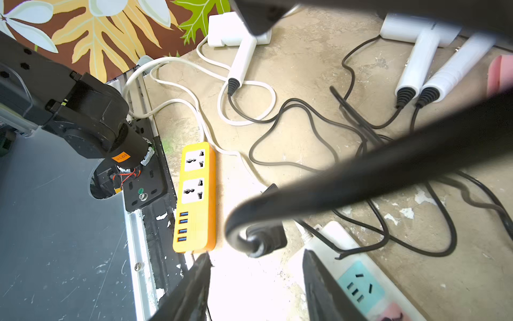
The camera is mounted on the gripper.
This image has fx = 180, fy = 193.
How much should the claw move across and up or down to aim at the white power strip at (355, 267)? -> 107 mm right and 96 mm down in the tool frame.
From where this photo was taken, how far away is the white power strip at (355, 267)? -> Close to 195 mm.
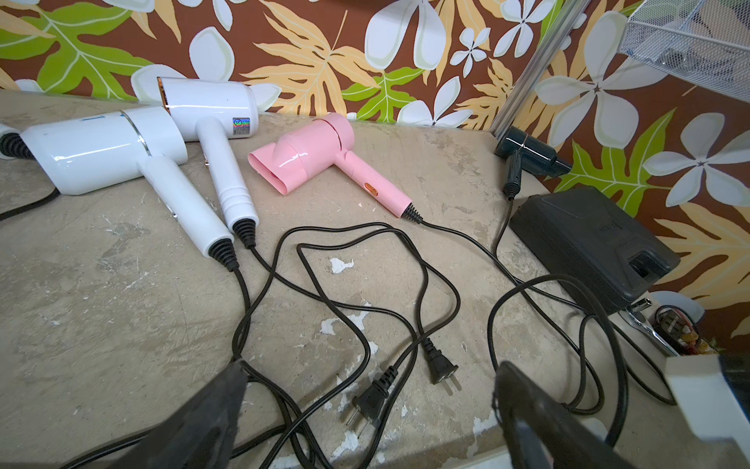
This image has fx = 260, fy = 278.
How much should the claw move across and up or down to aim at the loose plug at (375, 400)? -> 2 mm right and 136 mm down in the tool frame.
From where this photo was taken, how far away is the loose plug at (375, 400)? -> Close to 226 mm.
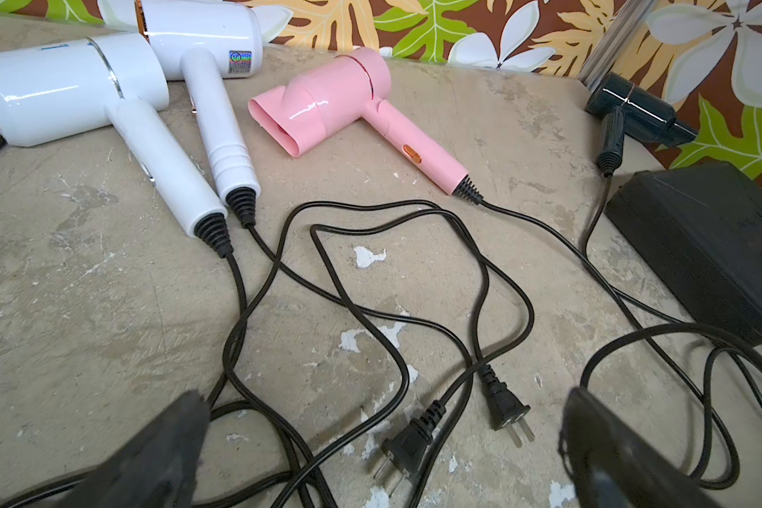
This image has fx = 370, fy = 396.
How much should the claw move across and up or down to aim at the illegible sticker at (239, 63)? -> 161 mm left and 32 mm up in the tool frame.
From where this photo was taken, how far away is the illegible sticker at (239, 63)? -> Close to 402 mm.
